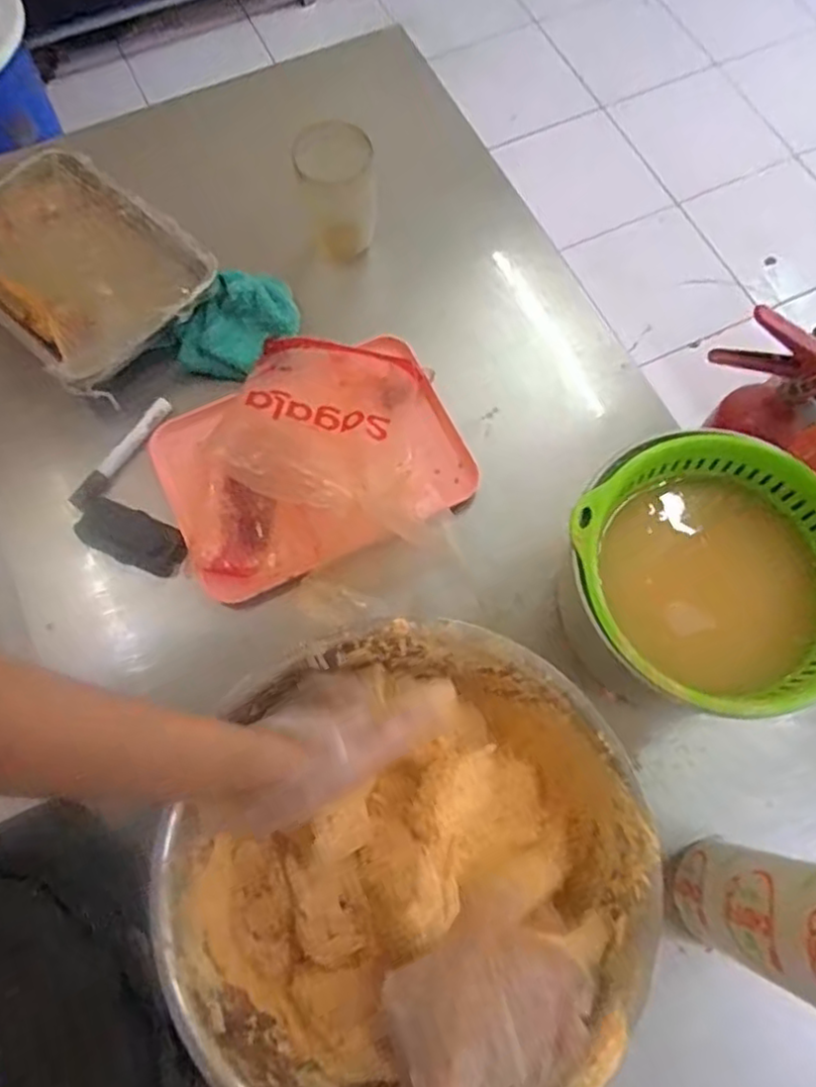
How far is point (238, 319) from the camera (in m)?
0.733
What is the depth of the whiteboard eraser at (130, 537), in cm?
69.0
